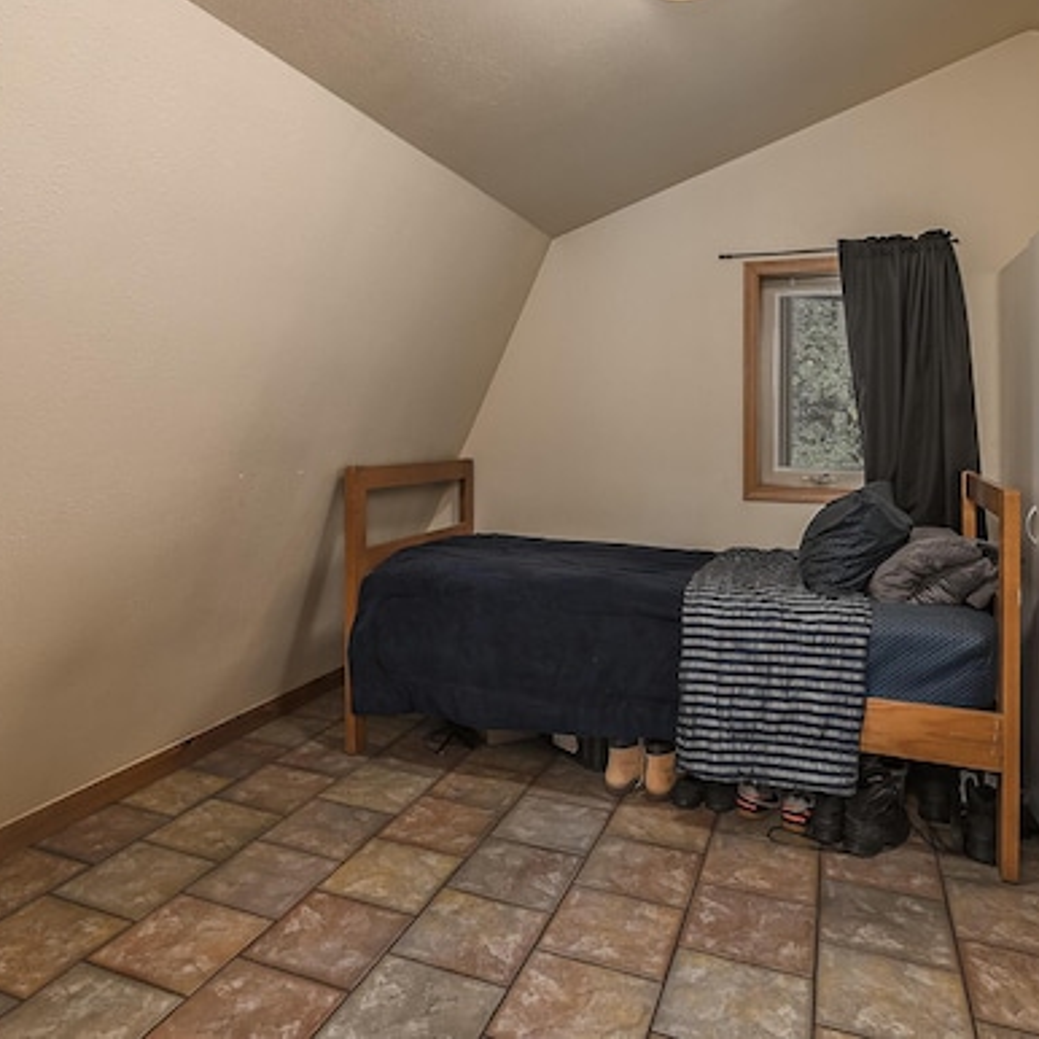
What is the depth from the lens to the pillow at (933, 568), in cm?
247.7
